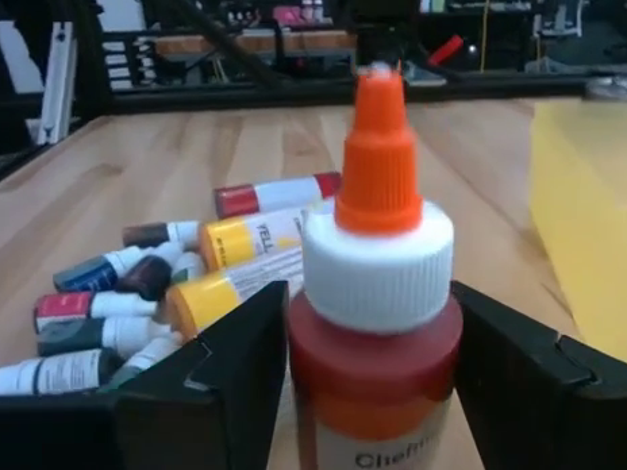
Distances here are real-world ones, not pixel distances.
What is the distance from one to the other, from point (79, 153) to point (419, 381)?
17.14 inches

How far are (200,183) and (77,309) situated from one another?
0.18 meters

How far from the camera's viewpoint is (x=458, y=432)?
0.14 m

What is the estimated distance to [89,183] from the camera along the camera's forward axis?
355 mm

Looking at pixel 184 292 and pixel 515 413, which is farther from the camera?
pixel 184 292

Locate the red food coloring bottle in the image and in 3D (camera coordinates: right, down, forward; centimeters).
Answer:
(373,300), at (1.0, 1.1, 7.3)

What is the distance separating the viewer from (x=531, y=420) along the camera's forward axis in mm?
71

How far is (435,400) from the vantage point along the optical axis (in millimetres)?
81

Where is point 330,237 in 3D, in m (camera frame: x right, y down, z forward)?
(0.003, 0.000, 0.075)

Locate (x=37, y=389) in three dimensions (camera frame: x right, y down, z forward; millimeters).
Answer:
(-94, 53, 152)

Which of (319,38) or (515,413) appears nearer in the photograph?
(515,413)

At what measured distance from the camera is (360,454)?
0.09 meters

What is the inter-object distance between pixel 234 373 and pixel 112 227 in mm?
251

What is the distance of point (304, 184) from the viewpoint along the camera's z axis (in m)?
0.26

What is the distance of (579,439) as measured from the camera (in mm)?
59

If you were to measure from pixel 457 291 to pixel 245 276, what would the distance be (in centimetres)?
9.2

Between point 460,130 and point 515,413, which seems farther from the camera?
point 460,130

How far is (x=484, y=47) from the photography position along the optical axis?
3980 mm
